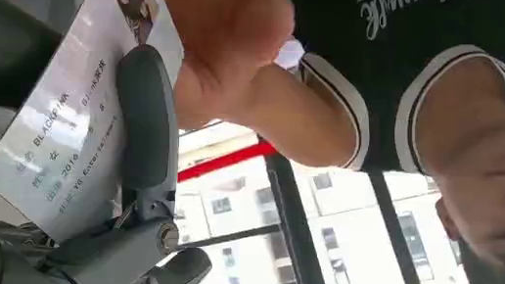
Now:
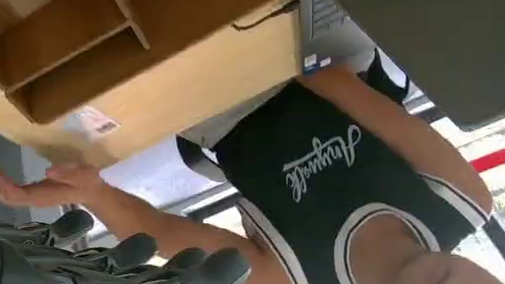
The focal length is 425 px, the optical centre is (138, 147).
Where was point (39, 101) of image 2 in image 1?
out of view
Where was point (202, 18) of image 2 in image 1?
out of view
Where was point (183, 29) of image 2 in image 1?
out of view
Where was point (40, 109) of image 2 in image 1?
out of view
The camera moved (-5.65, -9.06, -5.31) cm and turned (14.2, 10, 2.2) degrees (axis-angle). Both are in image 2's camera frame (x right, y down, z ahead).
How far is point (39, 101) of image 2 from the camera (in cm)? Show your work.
Match in image 1: out of view, so can't triangulate
Depth by eye ≈ 30.1 cm
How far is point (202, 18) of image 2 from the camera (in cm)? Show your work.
Match in image 1: out of view, so can't triangulate
Depth by eye ≈ 26.8 cm
